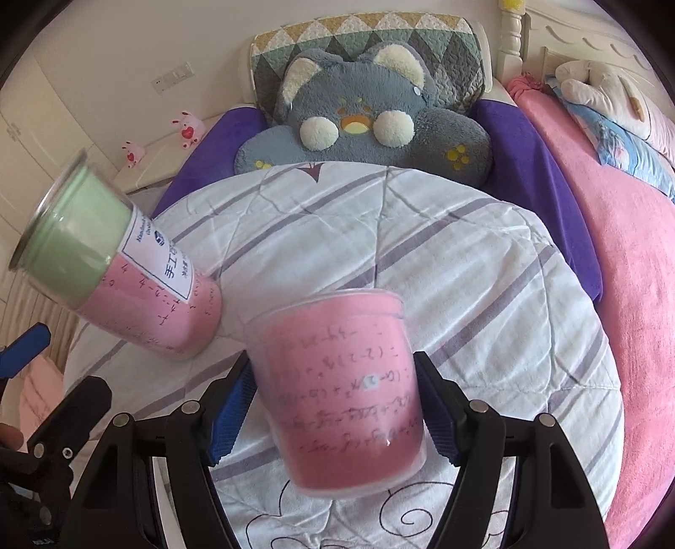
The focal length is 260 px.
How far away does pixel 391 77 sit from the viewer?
449mm

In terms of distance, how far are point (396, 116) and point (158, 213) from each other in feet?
1.926

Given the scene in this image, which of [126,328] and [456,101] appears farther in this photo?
[456,101]

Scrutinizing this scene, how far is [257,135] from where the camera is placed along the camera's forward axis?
581 mm

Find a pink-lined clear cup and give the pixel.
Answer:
(341, 393)

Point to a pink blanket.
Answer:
(624, 262)

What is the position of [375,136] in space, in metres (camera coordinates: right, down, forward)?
(0.099, -0.355, 0.523)

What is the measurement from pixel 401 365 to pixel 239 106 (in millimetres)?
899

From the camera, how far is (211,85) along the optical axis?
2.495 ft

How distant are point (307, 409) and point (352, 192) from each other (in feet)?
0.498

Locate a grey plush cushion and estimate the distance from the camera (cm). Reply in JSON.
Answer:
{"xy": [363, 123], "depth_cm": 51.4}

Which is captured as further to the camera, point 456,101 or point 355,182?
point 456,101

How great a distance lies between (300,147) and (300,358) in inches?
24.87

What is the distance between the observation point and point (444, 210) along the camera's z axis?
0.512ft

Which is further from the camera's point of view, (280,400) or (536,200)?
(536,200)

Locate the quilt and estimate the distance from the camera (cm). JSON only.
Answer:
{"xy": [464, 262], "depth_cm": 13.8}

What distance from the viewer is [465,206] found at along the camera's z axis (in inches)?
6.11

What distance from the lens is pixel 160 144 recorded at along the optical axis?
0.990 meters

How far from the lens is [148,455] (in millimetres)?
57

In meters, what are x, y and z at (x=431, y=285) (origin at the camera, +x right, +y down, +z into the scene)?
(0.055, -0.002, 0.137)

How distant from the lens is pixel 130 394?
5.88 inches
